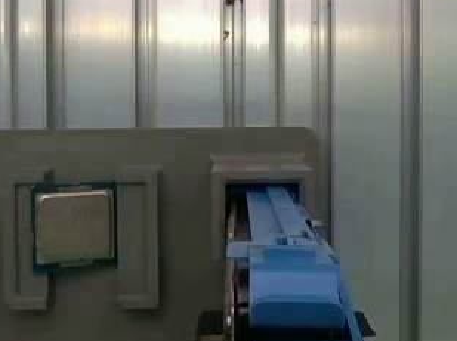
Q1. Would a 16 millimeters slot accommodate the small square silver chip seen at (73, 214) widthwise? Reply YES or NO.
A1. NO.

